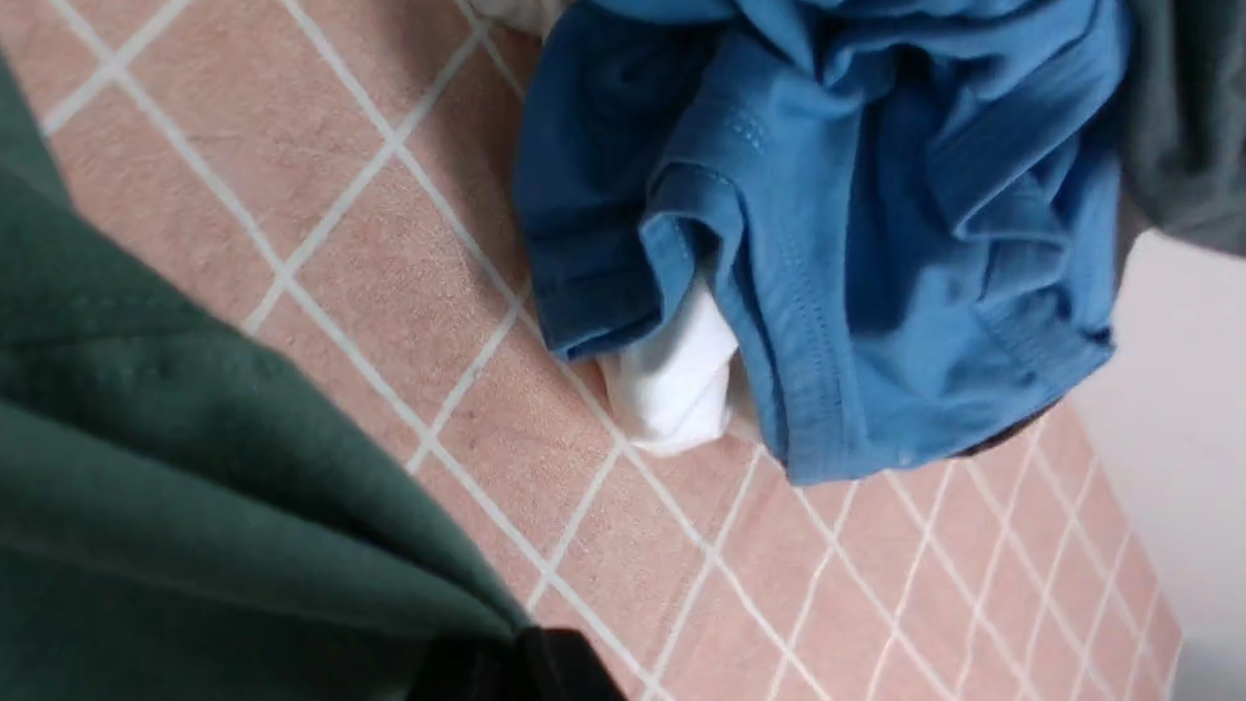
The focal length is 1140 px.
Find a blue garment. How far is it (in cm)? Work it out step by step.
Position in the image: (820, 116)
Edges: (518, 213), (1114, 213)
Span in pixels = 1114 - 518 = 596 px
Real span ≈ 13.2 cm
Depth = focal length × real span / span in pixels = 1140 × 13.2 / 596 = 25.2 cm
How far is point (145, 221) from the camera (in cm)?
20.6
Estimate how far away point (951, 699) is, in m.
0.428
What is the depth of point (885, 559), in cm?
39.9
